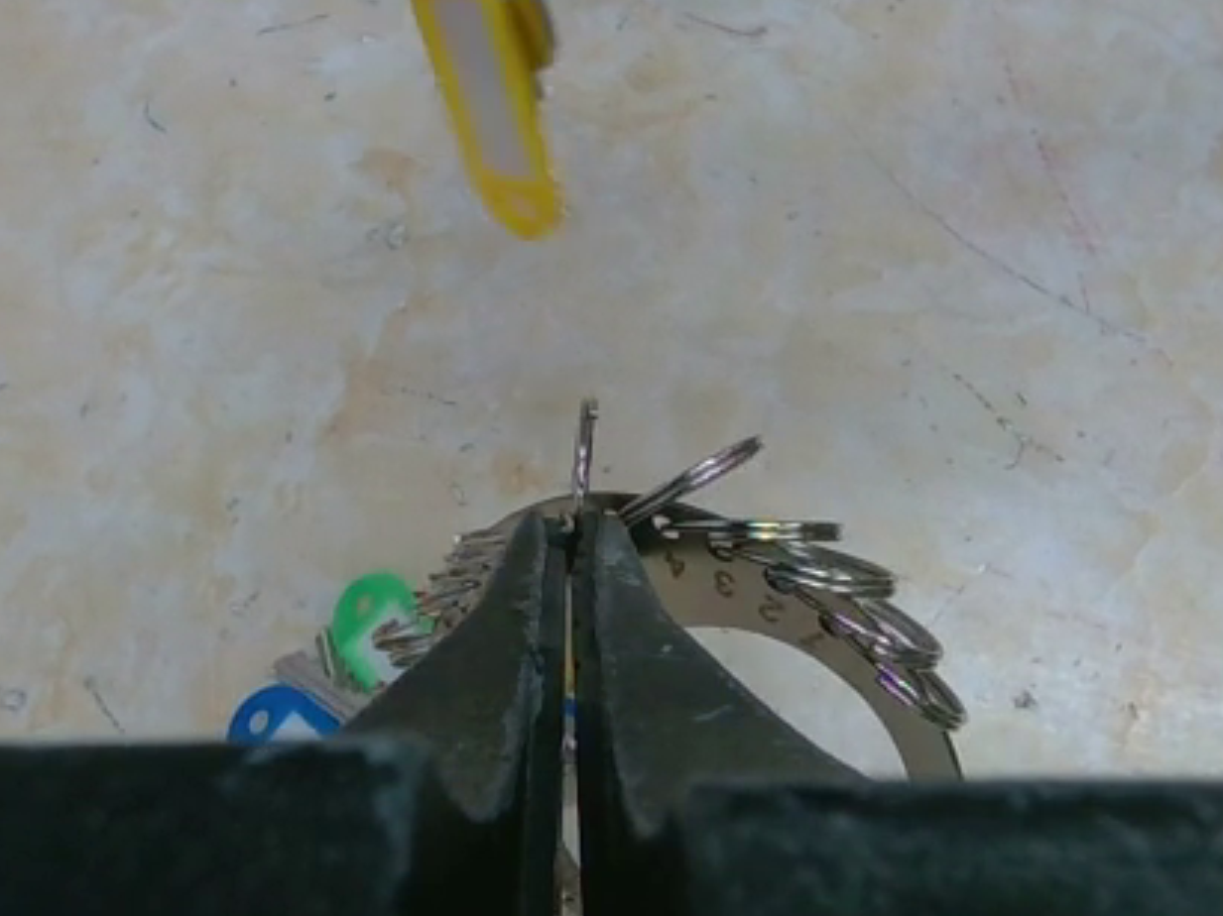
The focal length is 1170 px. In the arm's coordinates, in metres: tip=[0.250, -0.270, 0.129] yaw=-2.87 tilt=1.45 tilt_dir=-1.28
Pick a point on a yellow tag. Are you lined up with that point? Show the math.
Yellow tag: pixel (483, 22)
Going straight down, the gripper lands at: (684, 780)
Offset right in the picture ≈ -0.007 m
Offset up in the picture ≈ 0.071 m
Picture right, in the arm's axes = (cos(yaw), sin(yaw)) = (cos(-2.87), sin(-2.87)) = (-0.963, -0.268)
Picture up, in the arm's axes = (-sin(yaw), cos(yaw)) = (0.268, -0.963)
Move = offset right × picture right + offset up × picture up = -0.007 × (-0.963, -0.268) + 0.071 × (0.268, -0.963) = (0.026, -0.066) m
New position = tip + move = (0.250, -0.270) + (0.026, -0.066) = (0.276, -0.336) m
Distance to move = √(0.026² + (-0.066)²) = 0.071 m
Lined up (within 0.02 m)? 0.071 ≥ 0.02, so no
